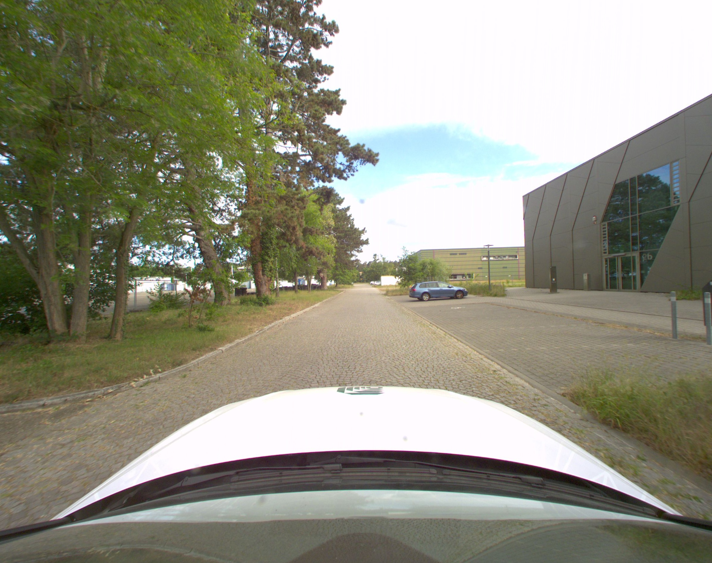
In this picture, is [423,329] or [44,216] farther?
[423,329]

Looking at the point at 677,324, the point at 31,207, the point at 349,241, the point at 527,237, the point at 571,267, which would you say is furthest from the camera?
the point at 349,241

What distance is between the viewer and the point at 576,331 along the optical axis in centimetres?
793

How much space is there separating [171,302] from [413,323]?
15682mm

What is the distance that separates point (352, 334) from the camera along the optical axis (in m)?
8.26

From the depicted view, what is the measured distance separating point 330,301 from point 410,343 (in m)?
17.6

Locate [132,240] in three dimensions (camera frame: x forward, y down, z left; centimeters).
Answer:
(768, -112, 616)

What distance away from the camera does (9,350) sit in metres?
5.95

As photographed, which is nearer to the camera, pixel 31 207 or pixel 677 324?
pixel 31 207

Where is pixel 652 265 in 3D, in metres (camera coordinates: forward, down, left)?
(16.91, -0.95, -17.92)

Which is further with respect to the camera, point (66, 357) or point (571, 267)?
point (571, 267)

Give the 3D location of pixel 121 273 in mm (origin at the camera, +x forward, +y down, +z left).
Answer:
(7402, -218, 6208)

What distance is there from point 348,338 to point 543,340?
501 centimetres

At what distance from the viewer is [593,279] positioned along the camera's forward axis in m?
21.4

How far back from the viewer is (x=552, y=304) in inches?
574

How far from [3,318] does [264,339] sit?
20.3 feet

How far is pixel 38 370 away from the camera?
15.0 ft

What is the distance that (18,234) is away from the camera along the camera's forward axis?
20.6ft

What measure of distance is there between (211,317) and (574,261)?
27.0m

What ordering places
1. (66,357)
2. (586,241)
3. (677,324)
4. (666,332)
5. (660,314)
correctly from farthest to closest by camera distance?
(586,241)
(660,314)
(677,324)
(666,332)
(66,357)

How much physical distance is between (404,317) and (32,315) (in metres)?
11.7

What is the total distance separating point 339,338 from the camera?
7.70 m

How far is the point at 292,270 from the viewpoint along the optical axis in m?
30.5
